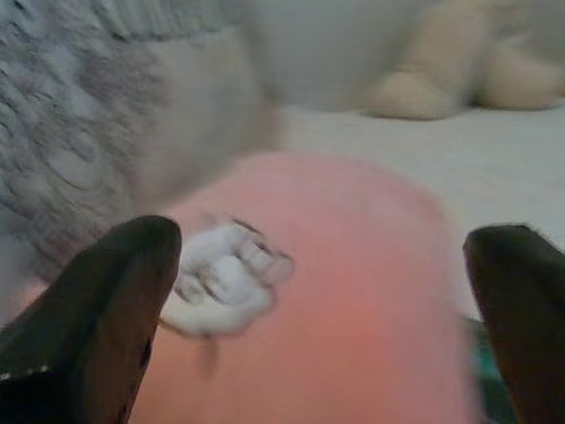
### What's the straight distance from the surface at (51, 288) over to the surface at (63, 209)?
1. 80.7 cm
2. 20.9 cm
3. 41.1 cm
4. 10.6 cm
2.

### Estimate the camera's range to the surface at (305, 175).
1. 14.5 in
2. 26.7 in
1.

